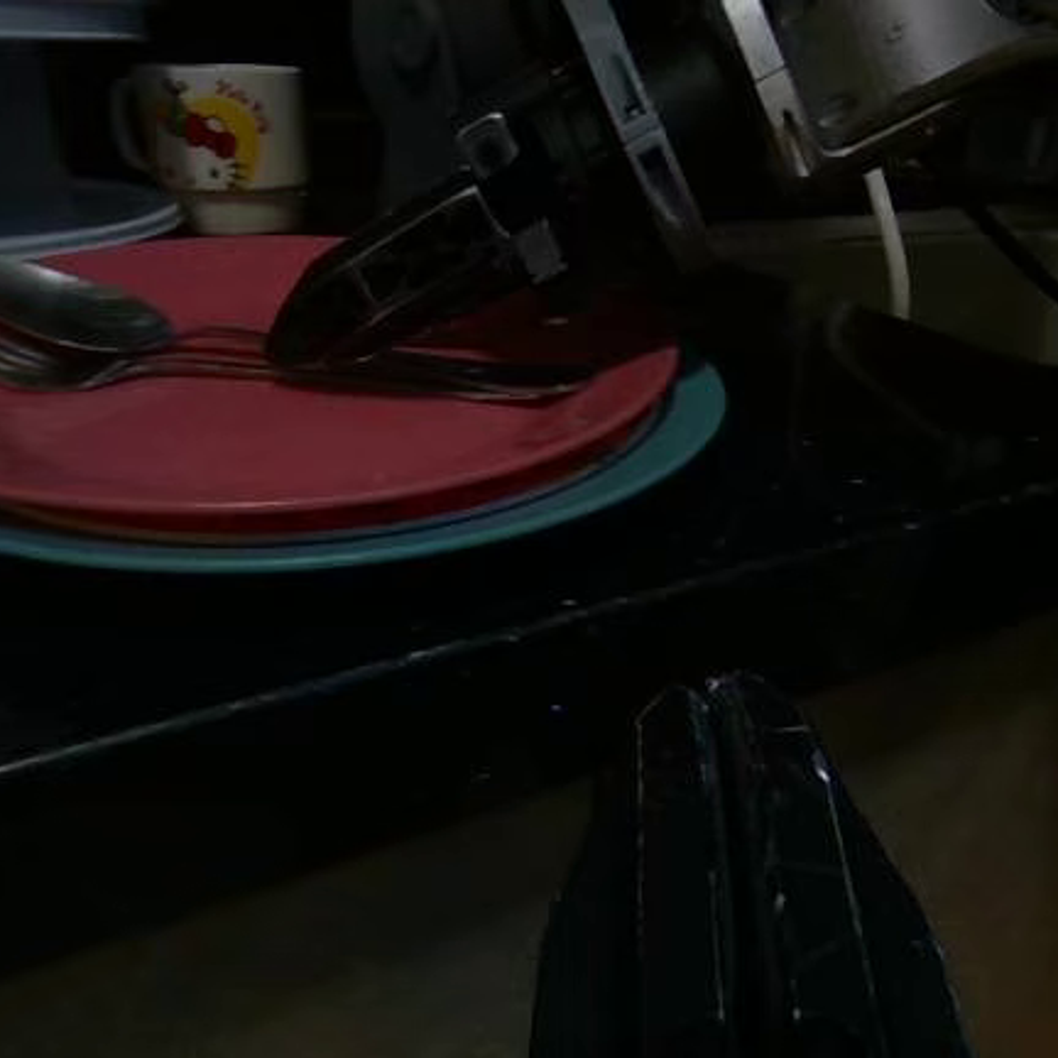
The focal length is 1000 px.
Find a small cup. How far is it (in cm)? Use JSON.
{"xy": [216, 133], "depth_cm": 50.6}
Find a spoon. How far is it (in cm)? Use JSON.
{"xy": [57, 307], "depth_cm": 26.3}
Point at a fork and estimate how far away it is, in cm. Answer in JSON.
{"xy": [3, 356], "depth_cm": 25.3}
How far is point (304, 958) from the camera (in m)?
0.234
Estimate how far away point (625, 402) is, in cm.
23.6
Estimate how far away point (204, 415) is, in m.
0.243
